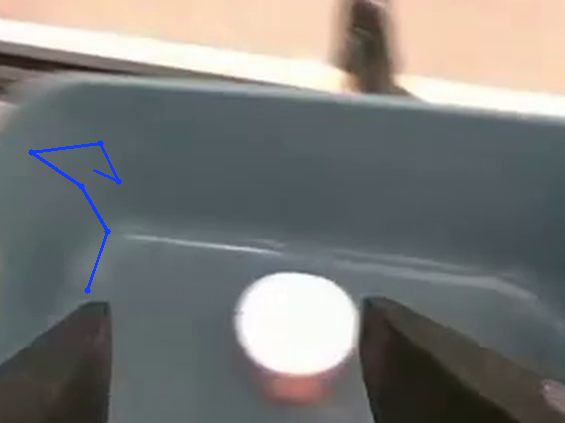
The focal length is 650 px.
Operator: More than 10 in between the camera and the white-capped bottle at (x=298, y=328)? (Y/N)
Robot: N
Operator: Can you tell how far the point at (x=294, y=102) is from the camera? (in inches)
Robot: 7.2 in
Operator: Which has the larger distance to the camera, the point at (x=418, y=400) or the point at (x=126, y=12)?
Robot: the point at (x=126, y=12)
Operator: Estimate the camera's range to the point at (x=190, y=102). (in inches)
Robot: 7.4 in
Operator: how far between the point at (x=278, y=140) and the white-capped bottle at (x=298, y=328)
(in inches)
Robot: 2.3 in
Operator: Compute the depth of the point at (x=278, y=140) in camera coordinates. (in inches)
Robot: 7.7 in
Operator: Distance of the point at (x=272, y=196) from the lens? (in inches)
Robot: 8.7 in
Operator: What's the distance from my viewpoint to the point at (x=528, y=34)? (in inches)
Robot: 44.3 in
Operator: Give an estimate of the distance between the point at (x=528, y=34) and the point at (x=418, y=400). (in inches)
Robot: 44.9 in
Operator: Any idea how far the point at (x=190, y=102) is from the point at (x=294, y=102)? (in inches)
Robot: 1.2 in
